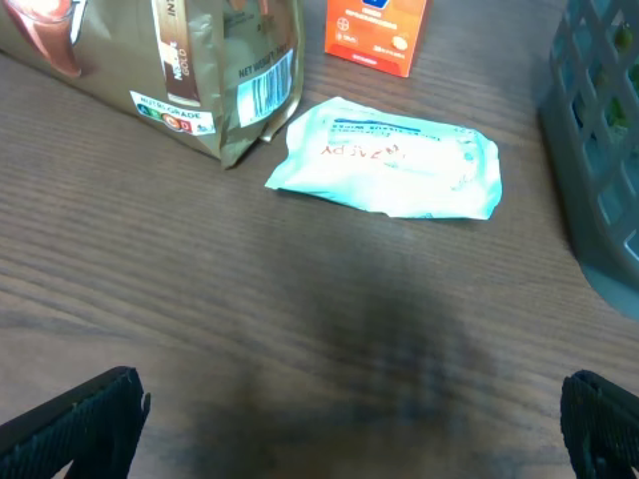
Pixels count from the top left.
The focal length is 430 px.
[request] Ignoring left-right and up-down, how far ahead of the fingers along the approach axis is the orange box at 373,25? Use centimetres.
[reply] 26.6 centimetres.
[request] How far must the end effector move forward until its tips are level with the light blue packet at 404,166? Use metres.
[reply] 0.157 metres.
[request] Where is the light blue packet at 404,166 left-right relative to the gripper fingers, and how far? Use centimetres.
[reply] Right by 2.8 centimetres.
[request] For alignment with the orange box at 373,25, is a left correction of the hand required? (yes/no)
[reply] No.
